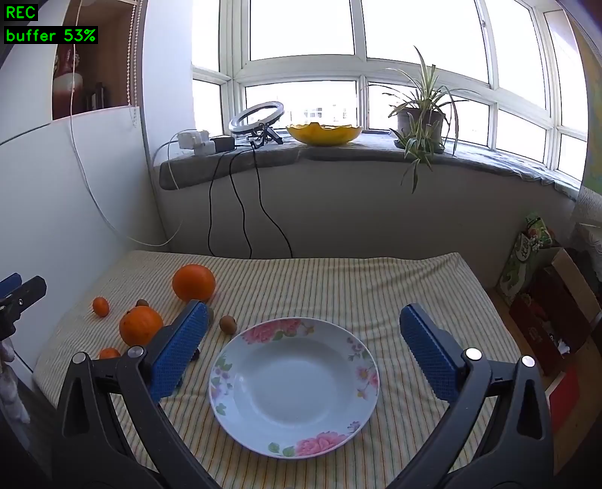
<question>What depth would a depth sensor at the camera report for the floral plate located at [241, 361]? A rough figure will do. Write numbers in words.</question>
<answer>Nine inches.</answer>
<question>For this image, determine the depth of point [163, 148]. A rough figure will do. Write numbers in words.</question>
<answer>Twenty-four inches.</answer>
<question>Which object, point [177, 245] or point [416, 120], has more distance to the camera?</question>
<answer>Point [177, 245].</answer>
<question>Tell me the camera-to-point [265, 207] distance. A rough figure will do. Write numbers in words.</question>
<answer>Twenty-two inches.</answer>
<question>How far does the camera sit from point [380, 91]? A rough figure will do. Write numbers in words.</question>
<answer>Forty inches.</answer>
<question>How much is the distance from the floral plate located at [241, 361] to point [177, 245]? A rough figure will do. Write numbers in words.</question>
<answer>Twenty-one inches.</answer>
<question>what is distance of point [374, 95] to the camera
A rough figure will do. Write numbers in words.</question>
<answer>Forty-one inches.</answer>
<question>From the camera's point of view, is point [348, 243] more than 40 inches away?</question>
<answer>No.</answer>
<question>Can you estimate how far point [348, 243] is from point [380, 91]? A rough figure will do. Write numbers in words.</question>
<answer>Thirty-eight inches.</answer>
